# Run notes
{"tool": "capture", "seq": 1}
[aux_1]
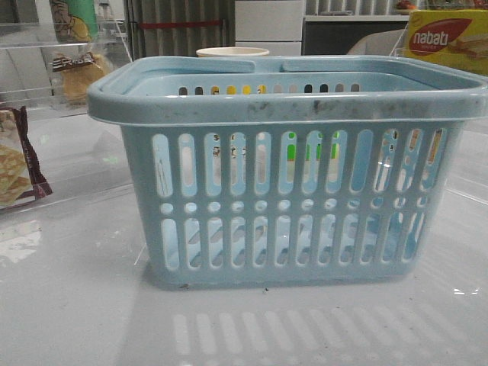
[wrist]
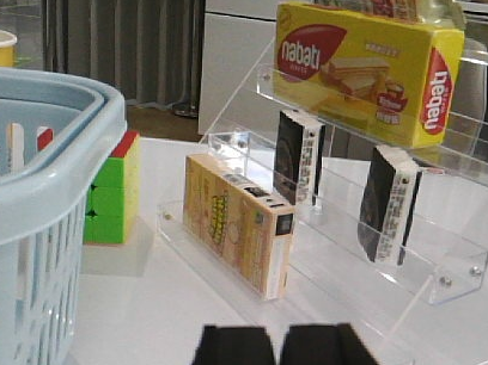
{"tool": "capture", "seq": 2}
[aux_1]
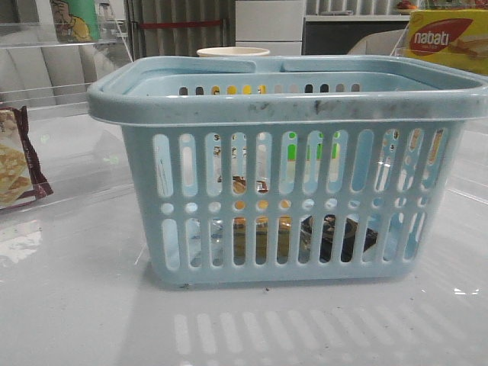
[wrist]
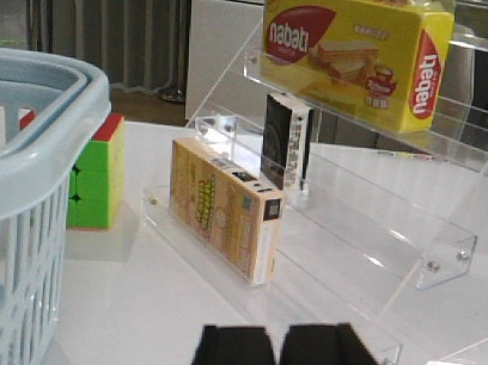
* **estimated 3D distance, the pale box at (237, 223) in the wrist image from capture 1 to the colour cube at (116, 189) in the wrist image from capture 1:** 4.8 inches.
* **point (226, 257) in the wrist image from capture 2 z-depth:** 20.4 inches.
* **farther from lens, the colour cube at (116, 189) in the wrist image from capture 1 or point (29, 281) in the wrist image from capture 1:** The colour cube at (116, 189) in the wrist image from capture 1.
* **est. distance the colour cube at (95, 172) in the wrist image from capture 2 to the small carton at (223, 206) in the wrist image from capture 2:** 5.0 inches.
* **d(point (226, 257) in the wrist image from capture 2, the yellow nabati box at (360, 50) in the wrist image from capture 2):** 8.2 inches.
